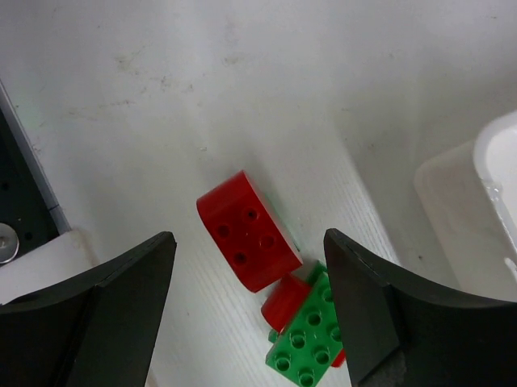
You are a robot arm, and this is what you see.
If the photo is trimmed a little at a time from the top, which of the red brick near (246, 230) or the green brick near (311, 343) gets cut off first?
the red brick
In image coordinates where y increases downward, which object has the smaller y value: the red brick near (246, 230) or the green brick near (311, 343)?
the red brick
